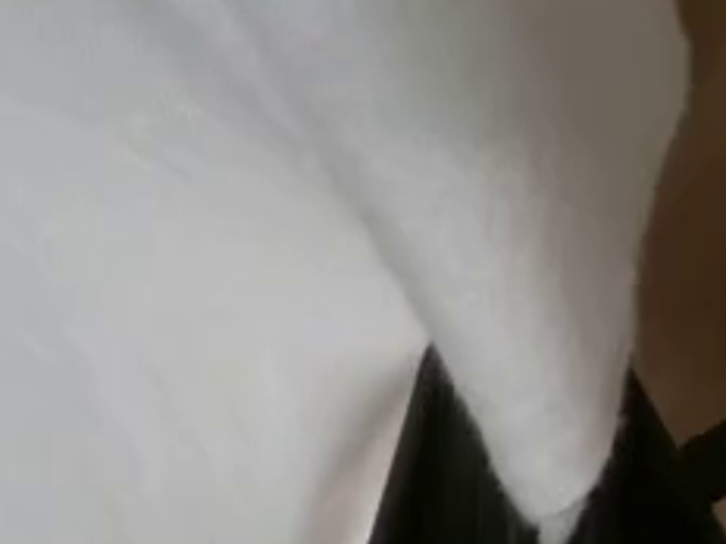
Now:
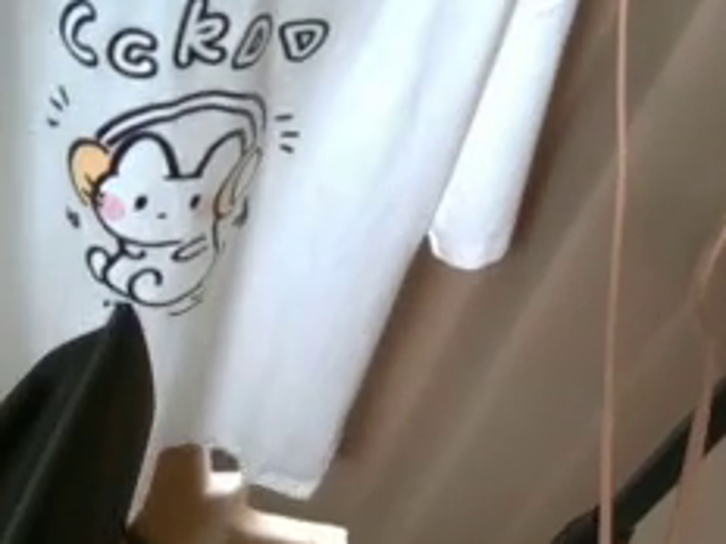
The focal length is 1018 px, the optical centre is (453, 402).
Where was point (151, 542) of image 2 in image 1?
hidden
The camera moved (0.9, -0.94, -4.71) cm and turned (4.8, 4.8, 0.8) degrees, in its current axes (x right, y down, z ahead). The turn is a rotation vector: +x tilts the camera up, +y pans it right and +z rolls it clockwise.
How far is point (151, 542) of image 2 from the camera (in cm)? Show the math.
Match in image 1: hidden, so can't triangulate
Estimated depth ≈ 133.3 cm
